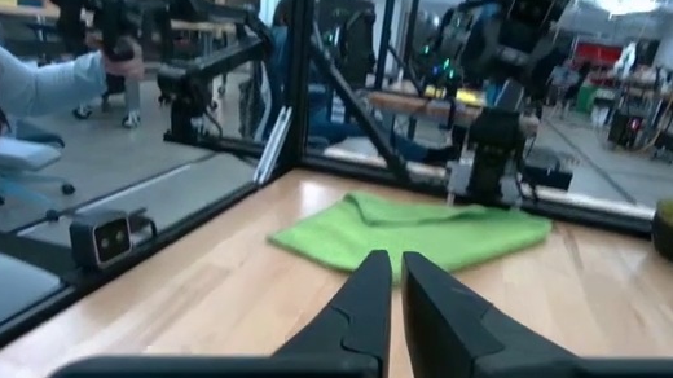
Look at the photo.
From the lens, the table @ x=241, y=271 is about 0.44m away.
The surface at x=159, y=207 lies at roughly 2.54m from the camera.
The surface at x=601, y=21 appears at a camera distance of 4.44m.
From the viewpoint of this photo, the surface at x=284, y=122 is 0.77m away.
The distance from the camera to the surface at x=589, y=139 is 4.79m.
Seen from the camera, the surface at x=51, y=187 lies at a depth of 2.65m.
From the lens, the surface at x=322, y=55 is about 0.75m away.
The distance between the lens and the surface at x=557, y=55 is 0.49m.
